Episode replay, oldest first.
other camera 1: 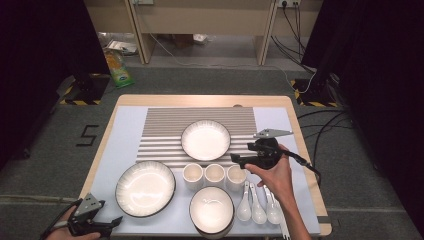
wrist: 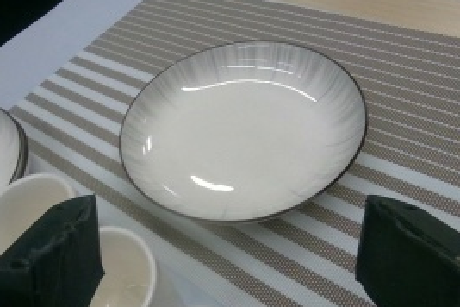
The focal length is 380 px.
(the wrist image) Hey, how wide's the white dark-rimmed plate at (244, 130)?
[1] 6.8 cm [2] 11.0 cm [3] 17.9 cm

[3]

